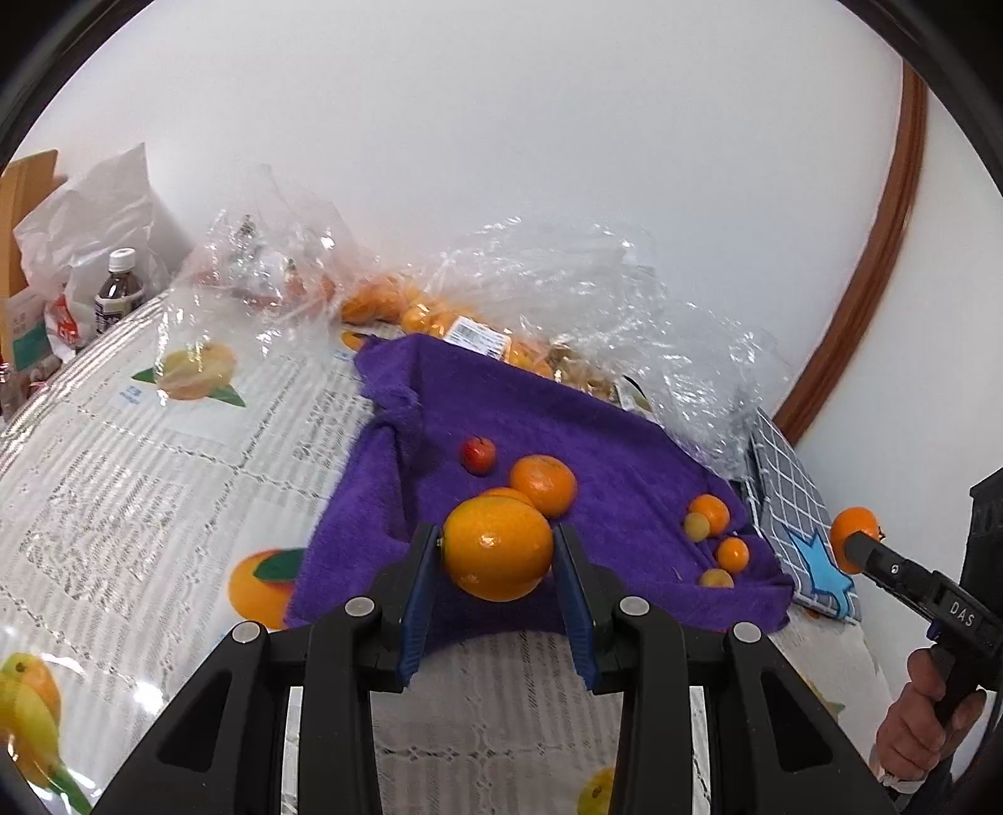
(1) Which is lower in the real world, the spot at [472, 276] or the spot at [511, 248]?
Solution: the spot at [472, 276]
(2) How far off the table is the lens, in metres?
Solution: about 0.153 meters
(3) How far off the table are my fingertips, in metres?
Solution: about 0.061 meters
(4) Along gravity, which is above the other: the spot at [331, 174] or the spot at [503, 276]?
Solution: the spot at [331, 174]
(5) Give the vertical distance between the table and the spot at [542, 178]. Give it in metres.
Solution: about 0.214 meters
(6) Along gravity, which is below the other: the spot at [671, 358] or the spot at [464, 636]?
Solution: the spot at [464, 636]
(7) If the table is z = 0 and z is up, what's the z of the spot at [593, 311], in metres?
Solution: about 0.097 meters
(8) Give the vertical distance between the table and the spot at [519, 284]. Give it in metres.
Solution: about 0.087 meters
